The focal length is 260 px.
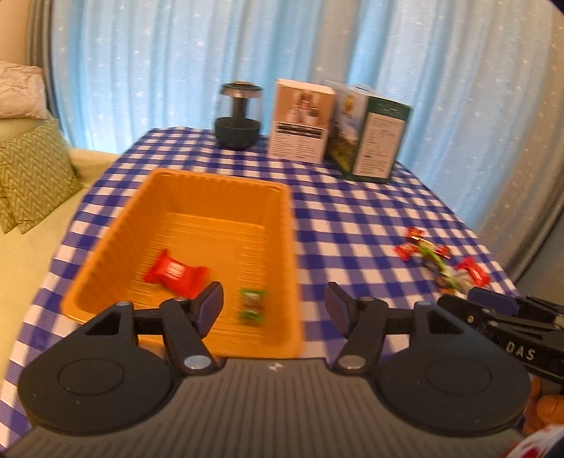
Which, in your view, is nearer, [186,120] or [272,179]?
[272,179]

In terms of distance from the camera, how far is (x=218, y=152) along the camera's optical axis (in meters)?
0.608

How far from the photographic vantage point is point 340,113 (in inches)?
23.19

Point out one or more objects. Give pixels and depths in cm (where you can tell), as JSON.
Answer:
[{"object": "pale green sofa", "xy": [31, 267]}, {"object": "blue-and-white checked cloth", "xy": [338, 211], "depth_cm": 47.1}, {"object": "orange plastic basket", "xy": [225, 186], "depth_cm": 38.2}, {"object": "green zigzag-patterned cushion", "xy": [31, 176]}]

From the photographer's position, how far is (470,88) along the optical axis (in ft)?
2.110

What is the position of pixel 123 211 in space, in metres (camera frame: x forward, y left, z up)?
(0.282, 0.185, 0.013)

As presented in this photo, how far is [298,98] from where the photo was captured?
0.543 meters

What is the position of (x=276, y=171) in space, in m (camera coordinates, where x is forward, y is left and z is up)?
(0.566, -0.003, 0.111)

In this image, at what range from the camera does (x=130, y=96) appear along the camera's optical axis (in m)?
0.857

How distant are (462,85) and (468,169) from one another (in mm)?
330

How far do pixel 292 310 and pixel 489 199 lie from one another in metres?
1.207

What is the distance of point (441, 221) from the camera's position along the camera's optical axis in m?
0.506

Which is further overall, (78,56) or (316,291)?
(78,56)

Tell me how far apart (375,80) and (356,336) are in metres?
0.870

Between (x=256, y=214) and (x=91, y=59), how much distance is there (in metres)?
1.109

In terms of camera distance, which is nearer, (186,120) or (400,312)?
(400,312)

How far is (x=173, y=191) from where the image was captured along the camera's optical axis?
38.0 cm

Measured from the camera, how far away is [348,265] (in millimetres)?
363
